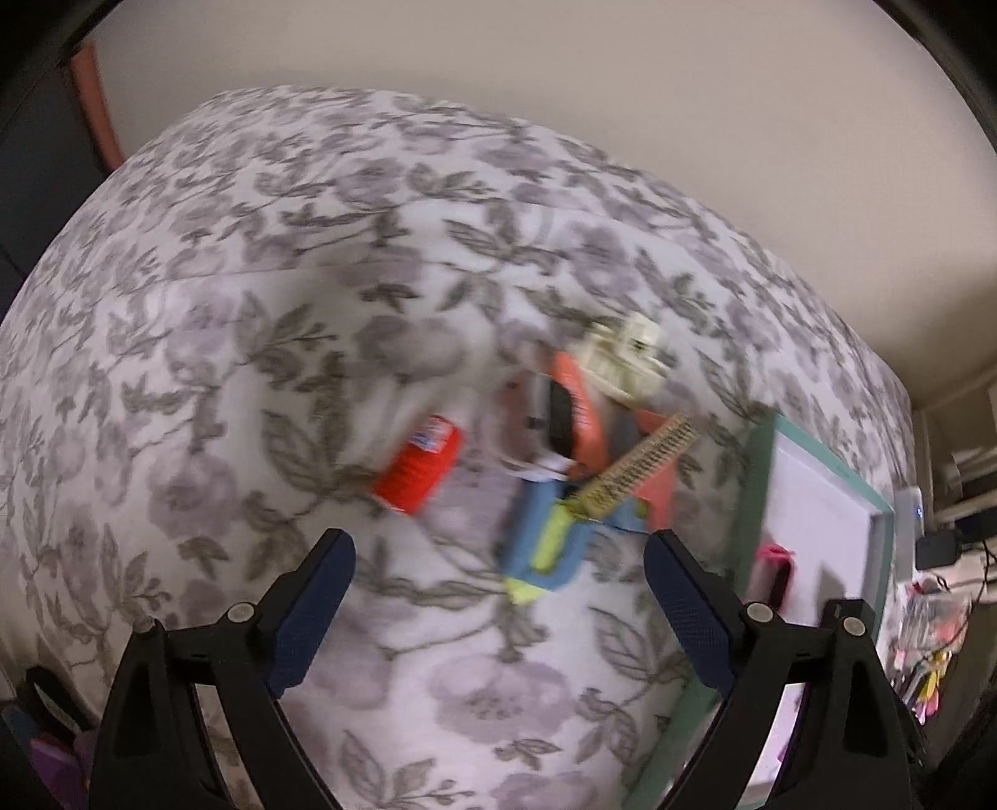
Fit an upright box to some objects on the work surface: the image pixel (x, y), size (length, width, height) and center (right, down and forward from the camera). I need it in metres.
red bottle: [431, 452]; [0.078, 0.025, 0.019]; [-0.031, 0.021, 0.194] m

